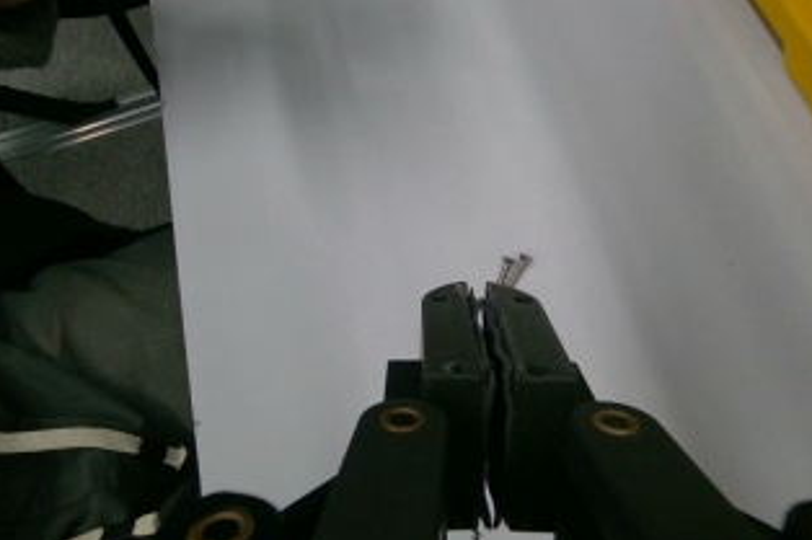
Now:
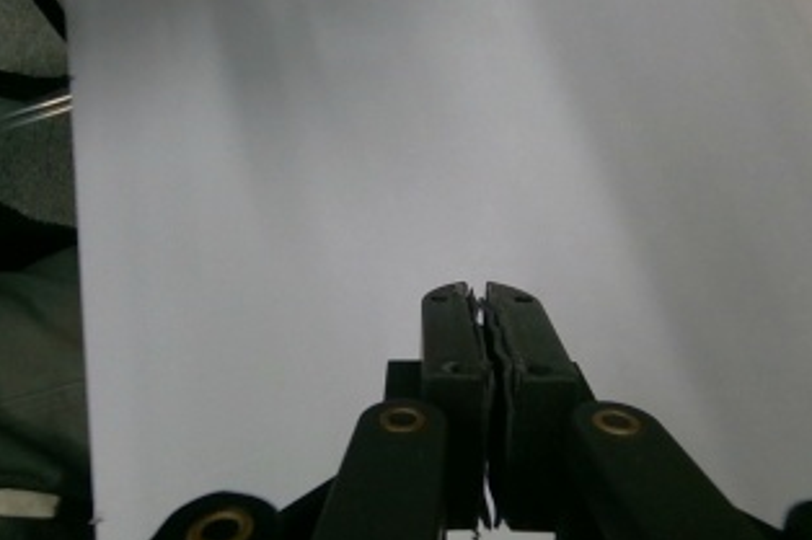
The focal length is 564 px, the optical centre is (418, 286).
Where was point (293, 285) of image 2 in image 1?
[338, 252]
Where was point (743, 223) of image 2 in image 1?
[672, 201]
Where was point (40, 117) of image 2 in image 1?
[82, 139]
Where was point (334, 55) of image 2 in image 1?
[367, 82]
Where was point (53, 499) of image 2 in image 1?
[137, 440]
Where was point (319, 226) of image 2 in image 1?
[357, 209]
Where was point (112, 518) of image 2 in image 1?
[208, 419]
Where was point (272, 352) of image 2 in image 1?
[324, 300]
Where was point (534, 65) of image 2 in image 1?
[519, 88]
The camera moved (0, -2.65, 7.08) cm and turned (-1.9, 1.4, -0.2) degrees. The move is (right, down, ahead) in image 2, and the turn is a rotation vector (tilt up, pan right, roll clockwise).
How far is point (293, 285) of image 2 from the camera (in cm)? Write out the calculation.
Match in image 1: (338, 252)
Lens distortion: small
Corrected for the turn = (338, 252) rotated by (1.9, -1.4, 0.2) degrees = (324, 233)
Parallax in y = 233 − 285 = -52 px
Pixels from centre = 233 − 286 = -53 px
Depth = (focal length × move down − pixels from centre × move ahead) ÷ parallax = (564 × (-2.65) − (-53) × 7.08) ÷ (-52) = (-1494.6 − (-375.24)) ÷ (-52) = -1119.36 ÷ (-52) = 21.5 cm
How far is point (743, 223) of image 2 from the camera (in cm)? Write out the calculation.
Match in image 1: (672, 201)
Lens distortion: small
Corrected for the turn = (672, 201) rotated by (1.9, -1.4, 0.2) degrees = (657, 184)
Parallax in x = 657 − 743 = -86 px
Pixels from centre = 657 − 418 = 239 px
Depth = (focal length × move right − pixels from centre × move ahead) ÷ parallax = (564 × 0 − 239 × 7.08) ÷ (-86) = (0 − 1692.12) ÷ (-86) = -1692.12 ÷ (-86) = 19.7 cm
